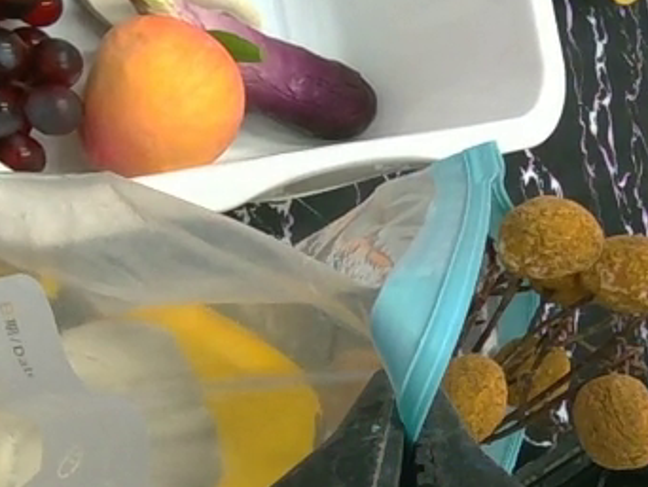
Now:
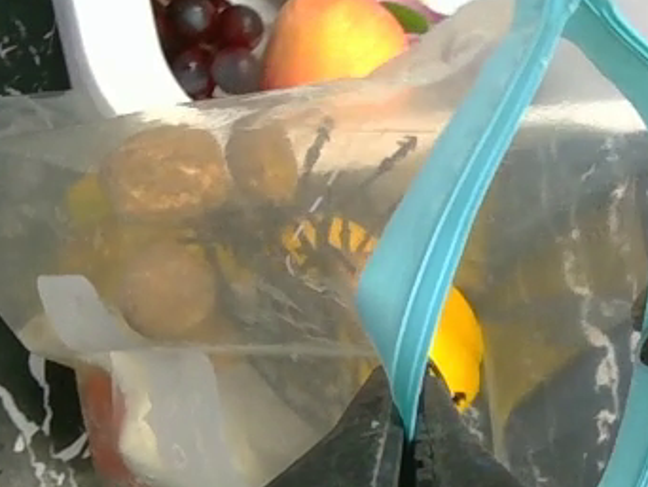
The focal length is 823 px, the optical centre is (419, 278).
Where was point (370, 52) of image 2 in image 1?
[200, 86]
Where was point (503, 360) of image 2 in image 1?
hidden
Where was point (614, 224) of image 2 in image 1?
hidden
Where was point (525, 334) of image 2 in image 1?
hidden
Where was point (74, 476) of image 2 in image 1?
out of view
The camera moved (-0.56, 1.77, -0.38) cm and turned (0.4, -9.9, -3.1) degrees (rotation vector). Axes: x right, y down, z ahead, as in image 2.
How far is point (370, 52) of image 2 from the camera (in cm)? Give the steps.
In image 1: (200, 86)
Lens distortion: small
Corrected for the turn = (200, 86) rotated by (-0.4, 9.9, 3.1) degrees = (357, 90)
Shift in y = 90 - 52 = 38 px
Pixels from centre = 90 - 278 = -188 px
Depth = (focal length * move down - pixels from centre * move ahead) / shift = (823 * 1.77 - (-188) * (-0.38)) / 38 = (1456.71 - 71.44) / 38 = 1385.27 / 38 = 36.5 cm
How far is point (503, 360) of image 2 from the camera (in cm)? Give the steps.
In image 1: hidden, so can't triangulate
Depth ≈ 22.4 cm
